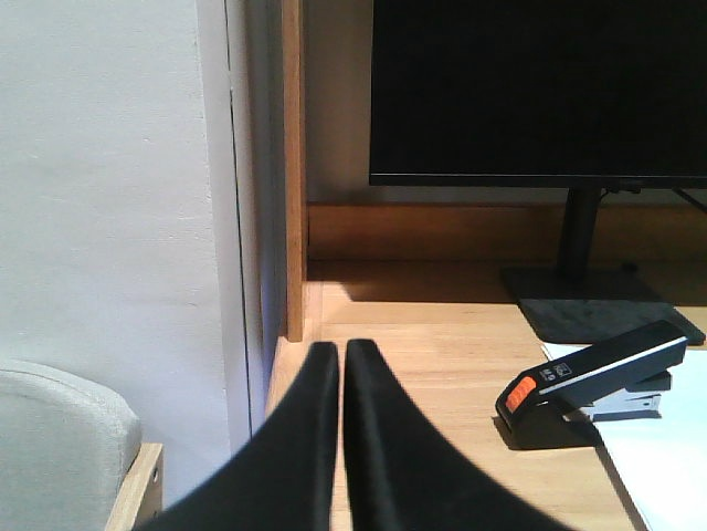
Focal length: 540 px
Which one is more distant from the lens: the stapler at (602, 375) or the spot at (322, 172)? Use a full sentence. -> From the camera's viewpoint, the farther of the stapler at (602, 375) and the spot at (322, 172) is the spot at (322, 172).
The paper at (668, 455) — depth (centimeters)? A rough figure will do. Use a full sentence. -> The paper at (668, 455) appears at a camera distance of 41 centimeters.
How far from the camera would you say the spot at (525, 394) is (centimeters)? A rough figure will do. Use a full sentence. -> The distance between the lens and the spot at (525, 394) is 42 centimeters.
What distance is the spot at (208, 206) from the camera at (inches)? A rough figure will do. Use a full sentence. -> In camera coordinates, the spot at (208, 206) has a depth of 20 inches.
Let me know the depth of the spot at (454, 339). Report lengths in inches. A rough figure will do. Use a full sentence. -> From where the picture was taken, the spot at (454, 339) is about 23 inches away.
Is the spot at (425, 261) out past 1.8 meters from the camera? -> No
